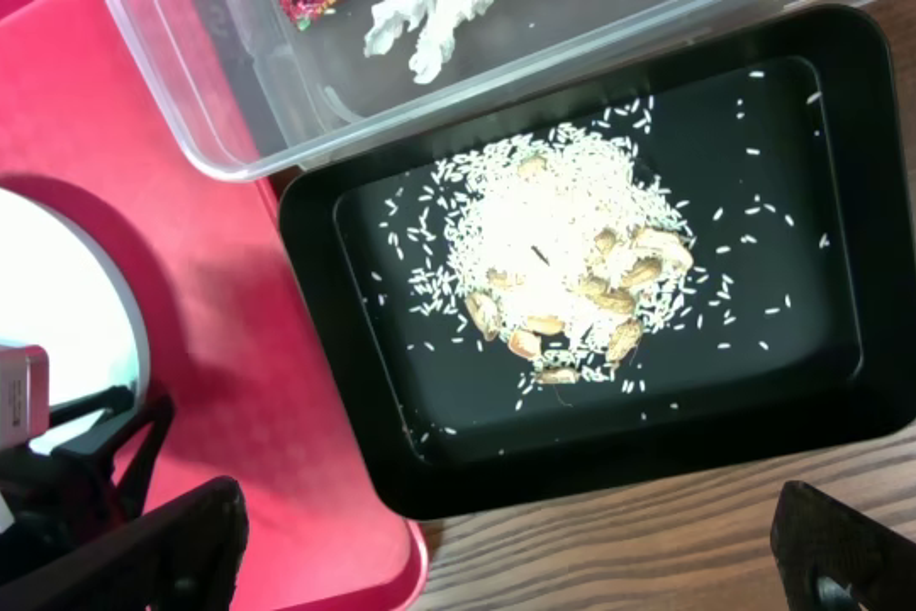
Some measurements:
The span of the black tray seen at [832, 389] from edge to edge is 271 millimetres.
